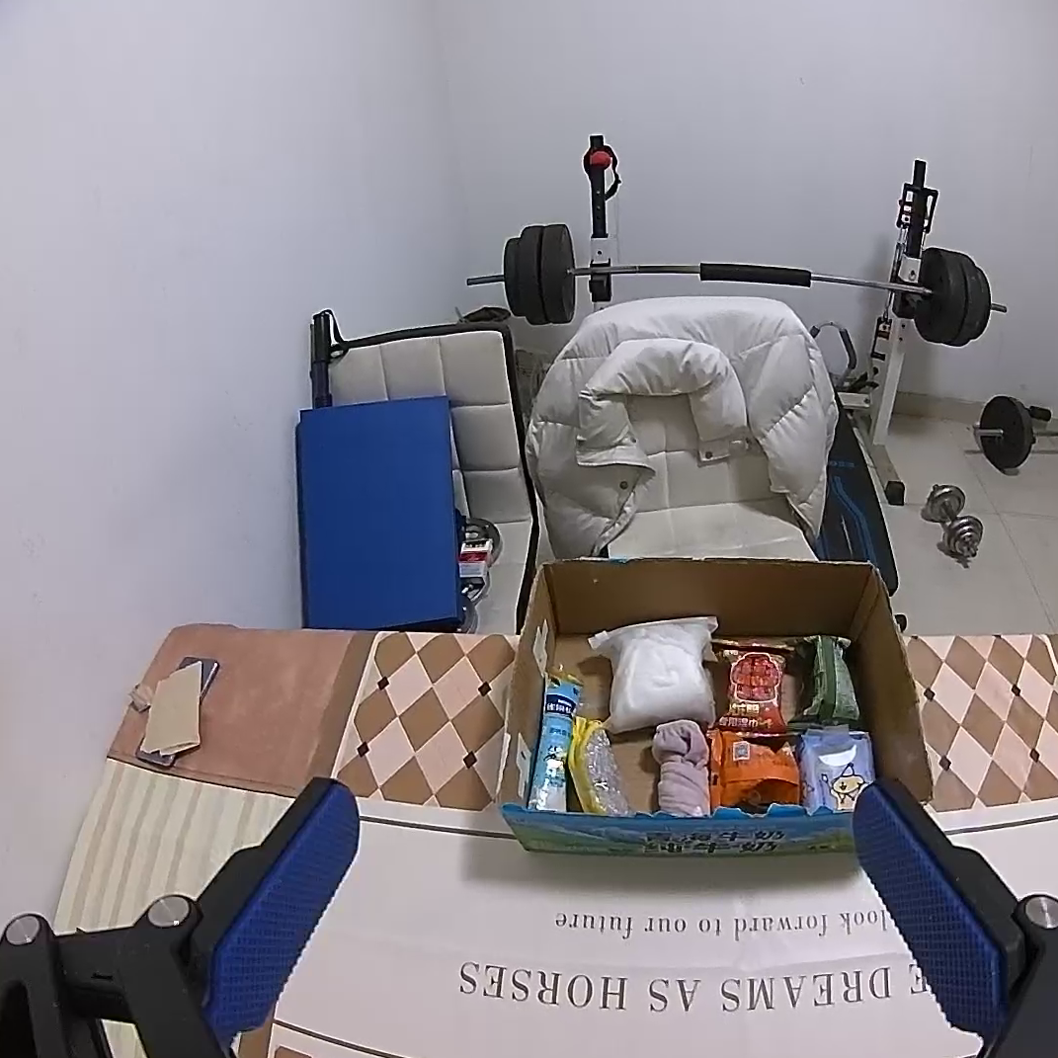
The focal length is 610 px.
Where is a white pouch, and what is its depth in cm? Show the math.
Position in the image: (659, 675)
Endpoints: (652, 622), (657, 724)
Apparent size = √((657 - 652)² + (724 - 622)²) = 102 px
Real size ≈ 9.5 cm
Depth = focal length × real size / apparent size = 610 × 9.5 / 102 = 56.8 cm
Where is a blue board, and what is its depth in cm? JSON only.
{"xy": [379, 541], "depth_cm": 100.3}
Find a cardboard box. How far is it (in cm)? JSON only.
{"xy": [577, 599], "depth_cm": 58.9}
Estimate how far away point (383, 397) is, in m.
1.038
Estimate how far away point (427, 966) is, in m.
0.421
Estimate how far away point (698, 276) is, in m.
1.554
